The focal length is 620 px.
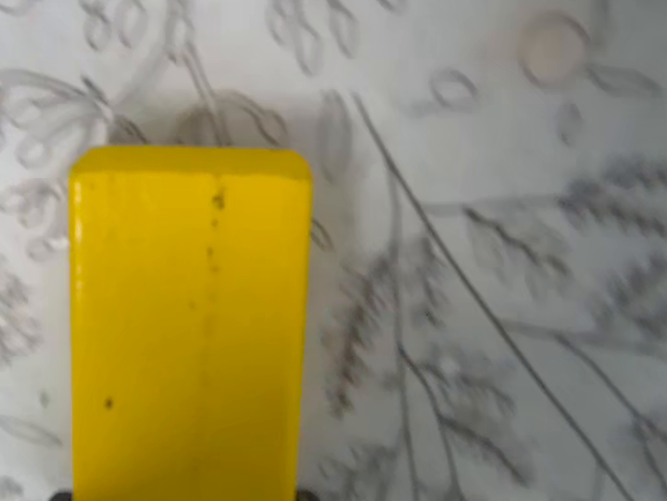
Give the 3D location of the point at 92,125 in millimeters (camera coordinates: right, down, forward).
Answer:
(-35, -17, 84)

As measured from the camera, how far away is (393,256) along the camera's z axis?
0.321 feet

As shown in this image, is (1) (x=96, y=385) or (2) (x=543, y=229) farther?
(2) (x=543, y=229)

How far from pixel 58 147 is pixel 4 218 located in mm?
14

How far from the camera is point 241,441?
0.08 metres

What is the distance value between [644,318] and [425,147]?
40 millimetres

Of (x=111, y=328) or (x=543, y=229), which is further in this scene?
(x=543, y=229)

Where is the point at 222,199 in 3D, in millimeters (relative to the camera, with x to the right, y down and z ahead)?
(-14, -6, 74)

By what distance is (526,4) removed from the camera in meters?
0.09

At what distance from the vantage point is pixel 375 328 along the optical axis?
0.10 metres

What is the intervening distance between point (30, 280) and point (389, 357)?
0.06 metres

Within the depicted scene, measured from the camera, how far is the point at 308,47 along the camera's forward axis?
0.285 ft

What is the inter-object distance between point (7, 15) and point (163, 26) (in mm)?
23

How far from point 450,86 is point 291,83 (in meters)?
0.02

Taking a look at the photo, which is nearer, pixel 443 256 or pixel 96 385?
pixel 96 385

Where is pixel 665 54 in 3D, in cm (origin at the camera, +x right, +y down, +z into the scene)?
(4.3, -2.6, 9.5)

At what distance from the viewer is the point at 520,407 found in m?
0.11

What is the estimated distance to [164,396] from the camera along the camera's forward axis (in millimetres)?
79

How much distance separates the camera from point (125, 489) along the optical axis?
0.08 metres

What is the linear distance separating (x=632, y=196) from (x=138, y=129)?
71 mm

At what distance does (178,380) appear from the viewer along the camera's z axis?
0.260 feet
